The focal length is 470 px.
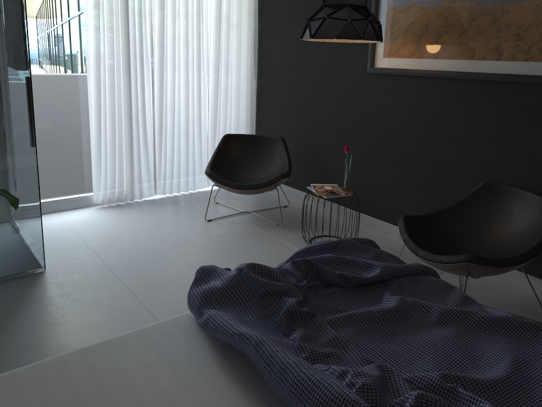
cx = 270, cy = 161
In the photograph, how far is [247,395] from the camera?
1.41 metres

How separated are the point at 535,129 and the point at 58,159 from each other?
3.82 metres

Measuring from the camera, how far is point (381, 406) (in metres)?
1.23

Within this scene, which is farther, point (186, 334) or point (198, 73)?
point (198, 73)

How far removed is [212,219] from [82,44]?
1.94 m

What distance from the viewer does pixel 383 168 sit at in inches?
155

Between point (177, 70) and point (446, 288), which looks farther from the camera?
point (177, 70)

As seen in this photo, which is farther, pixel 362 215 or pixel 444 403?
pixel 362 215

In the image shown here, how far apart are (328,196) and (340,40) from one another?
4.00 ft

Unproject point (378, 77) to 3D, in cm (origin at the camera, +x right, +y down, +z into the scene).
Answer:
(89, -70, 388)

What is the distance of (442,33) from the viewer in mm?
3376

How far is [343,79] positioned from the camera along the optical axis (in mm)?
4198

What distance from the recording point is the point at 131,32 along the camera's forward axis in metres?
4.31

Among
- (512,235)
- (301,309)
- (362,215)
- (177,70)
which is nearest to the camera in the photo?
(301,309)

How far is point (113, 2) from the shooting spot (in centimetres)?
409

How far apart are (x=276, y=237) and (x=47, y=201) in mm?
2097

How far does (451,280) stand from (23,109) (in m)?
2.98

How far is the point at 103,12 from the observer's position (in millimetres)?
4090

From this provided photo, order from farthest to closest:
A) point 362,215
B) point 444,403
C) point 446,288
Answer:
point 362,215 → point 446,288 → point 444,403

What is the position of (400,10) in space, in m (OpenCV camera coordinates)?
(1.01, -1.18, 3.63)

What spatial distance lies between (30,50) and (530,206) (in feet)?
12.9

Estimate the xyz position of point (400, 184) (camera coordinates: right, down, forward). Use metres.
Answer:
(1.06, 0.18, 3.82)

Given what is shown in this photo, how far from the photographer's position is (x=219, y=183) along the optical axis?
3992mm
